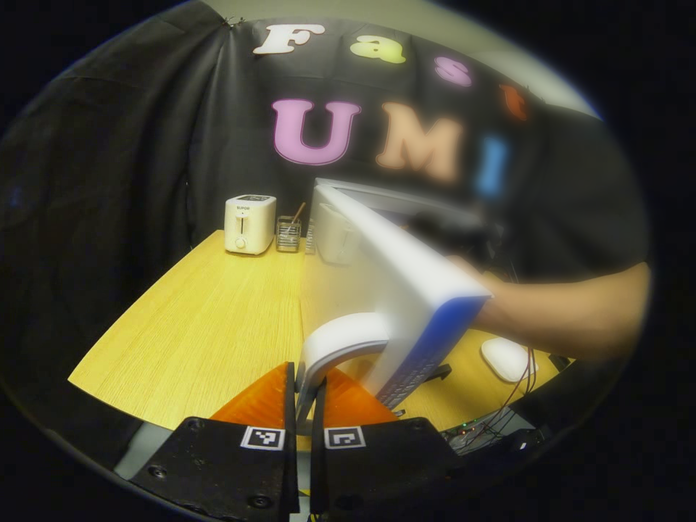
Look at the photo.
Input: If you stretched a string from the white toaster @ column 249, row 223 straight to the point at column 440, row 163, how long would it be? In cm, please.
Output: 73 centimetres.
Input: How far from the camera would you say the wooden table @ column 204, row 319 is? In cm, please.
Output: 31 centimetres.
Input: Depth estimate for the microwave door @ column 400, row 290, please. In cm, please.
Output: 10 centimetres.
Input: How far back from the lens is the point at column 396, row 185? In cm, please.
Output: 80 centimetres.
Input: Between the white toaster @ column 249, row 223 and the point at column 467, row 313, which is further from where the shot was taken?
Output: The white toaster @ column 249, row 223.
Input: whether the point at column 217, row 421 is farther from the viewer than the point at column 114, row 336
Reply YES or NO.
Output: NO.
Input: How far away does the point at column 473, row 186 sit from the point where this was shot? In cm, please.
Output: 83 centimetres.
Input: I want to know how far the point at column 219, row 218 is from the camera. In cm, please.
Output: 74 centimetres.
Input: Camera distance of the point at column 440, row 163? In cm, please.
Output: 78 centimetres.
